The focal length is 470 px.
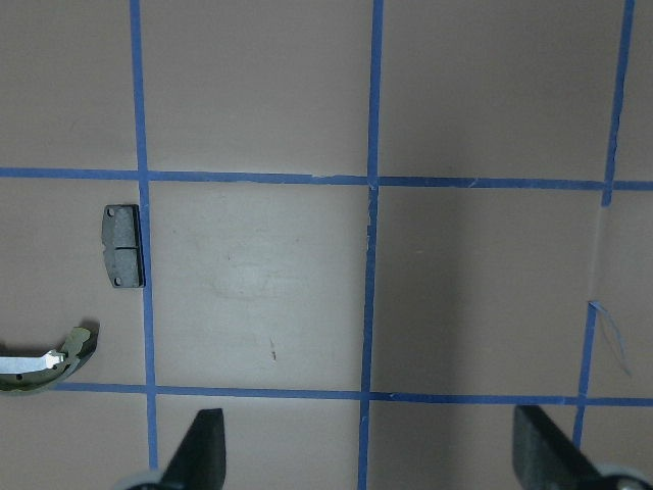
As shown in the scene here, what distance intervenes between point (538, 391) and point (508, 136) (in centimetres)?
28.1

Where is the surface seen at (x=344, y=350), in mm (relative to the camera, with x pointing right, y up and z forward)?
(17, -114, 520)

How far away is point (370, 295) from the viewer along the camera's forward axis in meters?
0.510

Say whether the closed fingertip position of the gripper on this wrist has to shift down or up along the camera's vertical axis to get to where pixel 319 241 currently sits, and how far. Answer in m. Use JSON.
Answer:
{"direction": "up", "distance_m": 0.063}

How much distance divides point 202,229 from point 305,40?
21.8 cm

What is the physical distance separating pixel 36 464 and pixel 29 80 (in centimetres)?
43.2

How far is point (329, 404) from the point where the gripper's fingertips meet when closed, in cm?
39.0

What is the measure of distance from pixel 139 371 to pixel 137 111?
28.1cm

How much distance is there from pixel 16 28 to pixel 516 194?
20.98 inches

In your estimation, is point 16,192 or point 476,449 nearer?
point 16,192

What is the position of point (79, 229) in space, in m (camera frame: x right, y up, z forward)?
(-0.266, 0.019, 0.503)

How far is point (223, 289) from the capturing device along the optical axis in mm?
511

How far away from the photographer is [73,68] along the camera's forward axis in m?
0.476

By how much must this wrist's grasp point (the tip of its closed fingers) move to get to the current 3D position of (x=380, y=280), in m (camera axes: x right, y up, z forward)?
(0.042, 0.022, 0.346)

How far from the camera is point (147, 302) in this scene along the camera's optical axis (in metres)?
0.515

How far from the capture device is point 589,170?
1.588 ft

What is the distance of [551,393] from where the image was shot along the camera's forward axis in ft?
1.721

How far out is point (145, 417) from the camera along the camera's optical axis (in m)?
0.537

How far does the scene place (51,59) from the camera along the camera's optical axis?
0.475 meters

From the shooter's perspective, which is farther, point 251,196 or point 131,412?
point 131,412

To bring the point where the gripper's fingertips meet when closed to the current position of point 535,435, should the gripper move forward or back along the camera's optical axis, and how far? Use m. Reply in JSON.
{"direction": "back", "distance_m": 0.032}

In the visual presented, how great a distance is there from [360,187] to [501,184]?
14.5 cm

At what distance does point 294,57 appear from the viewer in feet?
1.543

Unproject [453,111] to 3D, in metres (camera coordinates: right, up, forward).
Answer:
(0.125, 0.136, 0.477)
